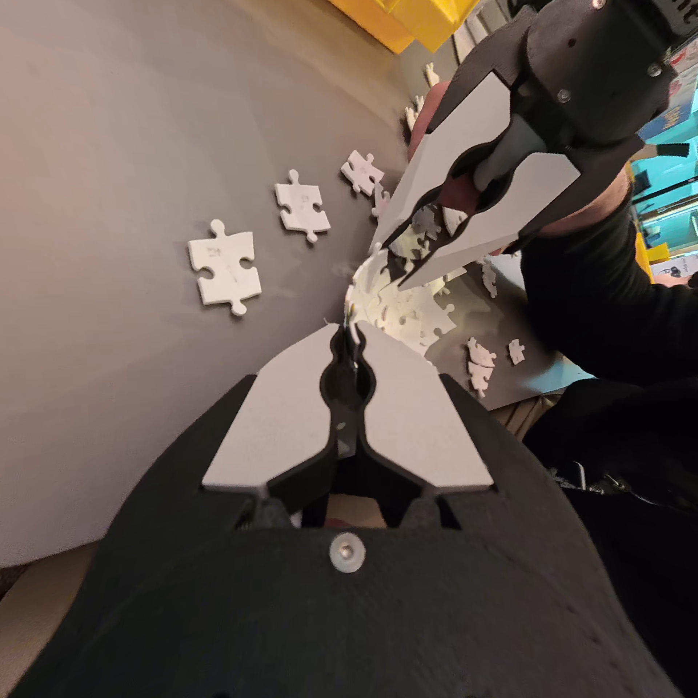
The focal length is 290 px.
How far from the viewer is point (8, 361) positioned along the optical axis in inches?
3.19

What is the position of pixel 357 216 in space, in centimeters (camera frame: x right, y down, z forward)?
(0.5, -8.5, 18.8)

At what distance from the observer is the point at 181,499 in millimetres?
60

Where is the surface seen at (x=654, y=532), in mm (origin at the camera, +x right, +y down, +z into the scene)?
(209, 126, 200)

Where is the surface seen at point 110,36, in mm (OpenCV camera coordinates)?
(-91, -120, 112)

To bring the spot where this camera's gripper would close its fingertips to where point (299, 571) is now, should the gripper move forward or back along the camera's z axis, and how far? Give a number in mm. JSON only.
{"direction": "back", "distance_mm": 96}

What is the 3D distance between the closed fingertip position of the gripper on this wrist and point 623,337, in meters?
0.357

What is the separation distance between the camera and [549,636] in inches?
1.59

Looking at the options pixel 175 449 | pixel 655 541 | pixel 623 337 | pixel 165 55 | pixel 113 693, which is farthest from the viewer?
pixel 623 337

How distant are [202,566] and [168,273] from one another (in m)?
0.101

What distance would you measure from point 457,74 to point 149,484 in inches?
8.09

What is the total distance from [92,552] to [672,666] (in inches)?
12.02

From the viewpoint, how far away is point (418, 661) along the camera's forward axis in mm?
38

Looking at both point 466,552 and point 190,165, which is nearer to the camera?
point 466,552

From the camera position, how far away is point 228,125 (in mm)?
139

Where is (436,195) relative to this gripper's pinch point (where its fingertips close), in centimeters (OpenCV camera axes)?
(4.6, -7.2, 1.3)

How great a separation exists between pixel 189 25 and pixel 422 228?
173 millimetres

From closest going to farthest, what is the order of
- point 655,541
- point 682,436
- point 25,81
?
point 25,81 → point 655,541 → point 682,436

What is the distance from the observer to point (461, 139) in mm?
145

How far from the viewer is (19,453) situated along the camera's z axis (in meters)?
0.079

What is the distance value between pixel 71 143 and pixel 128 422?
9.6cm

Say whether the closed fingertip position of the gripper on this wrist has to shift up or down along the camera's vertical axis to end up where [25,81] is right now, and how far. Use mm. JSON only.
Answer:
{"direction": "up", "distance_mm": 75}

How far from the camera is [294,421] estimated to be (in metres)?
0.078

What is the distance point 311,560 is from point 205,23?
0.221m

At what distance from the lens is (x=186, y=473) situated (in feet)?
0.214

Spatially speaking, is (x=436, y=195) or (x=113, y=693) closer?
(x=113, y=693)

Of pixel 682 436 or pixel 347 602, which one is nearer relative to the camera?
pixel 347 602
